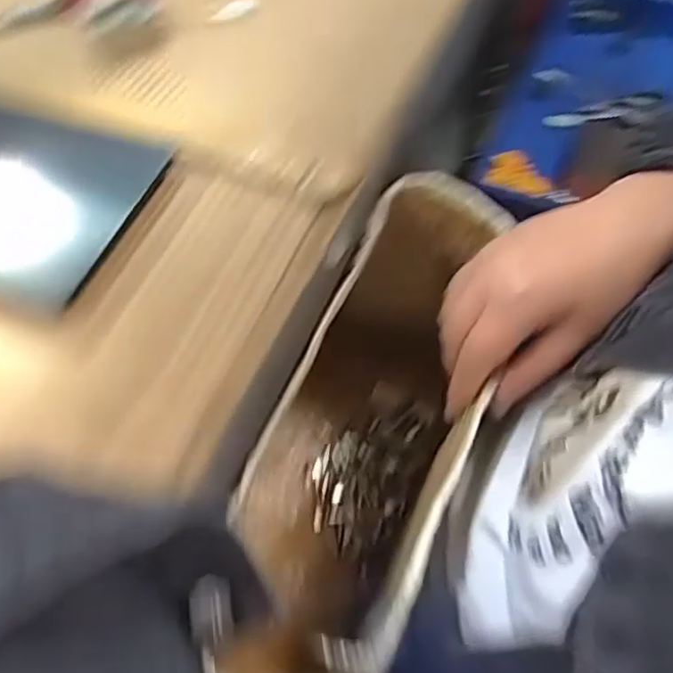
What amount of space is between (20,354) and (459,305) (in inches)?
8.94

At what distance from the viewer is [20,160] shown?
351 mm

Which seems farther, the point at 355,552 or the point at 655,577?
the point at 355,552

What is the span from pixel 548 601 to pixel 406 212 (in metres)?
0.261

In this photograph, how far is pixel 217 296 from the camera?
30.9 cm

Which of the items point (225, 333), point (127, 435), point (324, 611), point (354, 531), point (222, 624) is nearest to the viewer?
point (222, 624)

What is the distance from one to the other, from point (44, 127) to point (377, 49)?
0.300 meters

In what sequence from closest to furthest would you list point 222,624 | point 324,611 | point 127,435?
point 222,624 < point 127,435 < point 324,611

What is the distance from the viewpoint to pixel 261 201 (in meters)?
0.339

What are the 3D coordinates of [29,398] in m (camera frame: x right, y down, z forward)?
(-0.134, 0.027, 0.265)

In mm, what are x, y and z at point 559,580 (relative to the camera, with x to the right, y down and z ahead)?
(85, 94, 248)

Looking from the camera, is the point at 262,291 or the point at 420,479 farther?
the point at 420,479

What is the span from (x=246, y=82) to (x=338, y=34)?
8.2 cm

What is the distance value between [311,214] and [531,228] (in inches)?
4.61

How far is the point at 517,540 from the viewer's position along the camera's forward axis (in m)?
0.288

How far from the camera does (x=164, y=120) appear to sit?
48.3 cm

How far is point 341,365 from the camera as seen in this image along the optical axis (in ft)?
1.722

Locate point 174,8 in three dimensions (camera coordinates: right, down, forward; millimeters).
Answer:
(-110, -221, 422)

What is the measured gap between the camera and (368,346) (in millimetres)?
520

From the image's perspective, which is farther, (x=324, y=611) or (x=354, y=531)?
(x=354, y=531)

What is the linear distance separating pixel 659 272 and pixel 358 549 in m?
0.277

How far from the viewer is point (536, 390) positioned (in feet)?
1.158

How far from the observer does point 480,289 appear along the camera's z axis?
34.1cm
